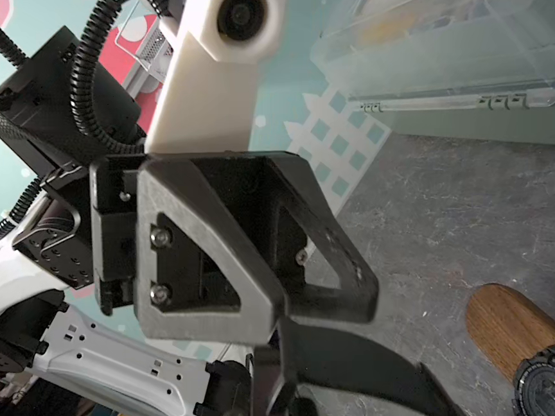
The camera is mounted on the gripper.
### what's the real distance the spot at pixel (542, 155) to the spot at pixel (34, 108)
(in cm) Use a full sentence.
A straight line from the spot at pixel (542, 155) to the spot at pixel (34, 108) would be 49.9 centimetres long.

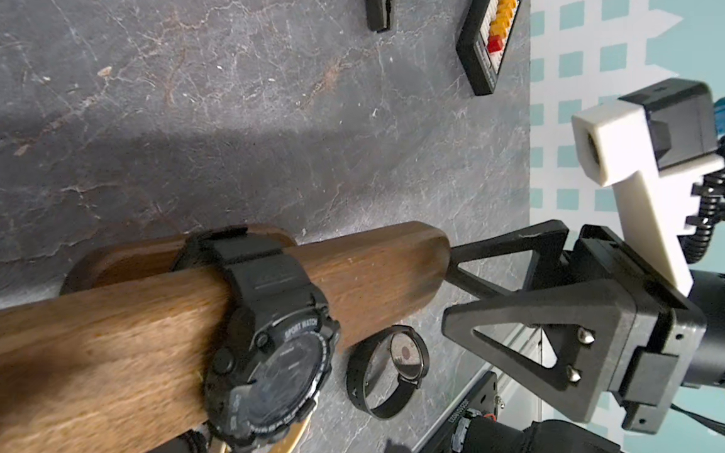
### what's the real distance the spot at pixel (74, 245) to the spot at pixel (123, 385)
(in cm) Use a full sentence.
A straight line from the spot at pixel (74, 245) to the spot at pixel (123, 385) would be 9.0 centimetres long.

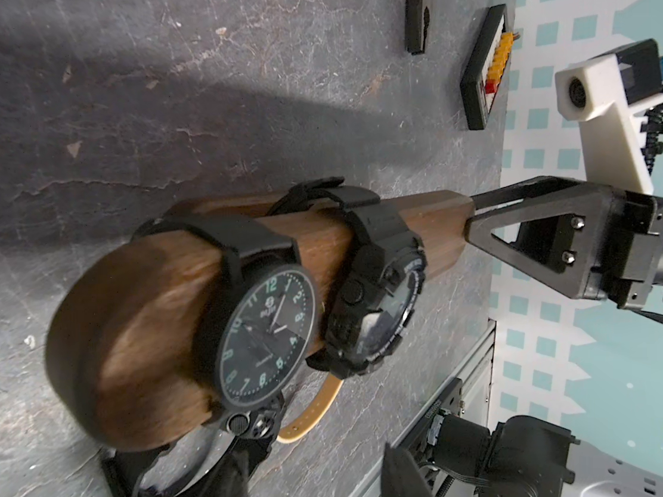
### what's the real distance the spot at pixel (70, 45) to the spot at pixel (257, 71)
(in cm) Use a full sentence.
A straight line from the spot at pixel (70, 45) to the spot at pixel (257, 71) would be 9.3 centimetres long.

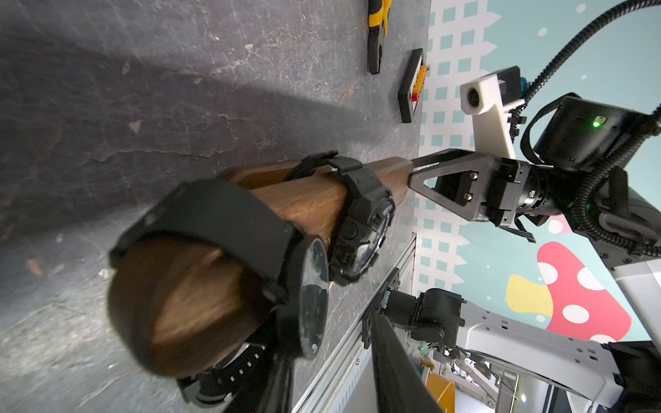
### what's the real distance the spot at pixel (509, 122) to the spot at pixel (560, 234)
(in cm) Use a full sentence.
A straight line from the spot at pixel (509, 122) to the spot at pixel (560, 234) would be 49.6 centimetres long.

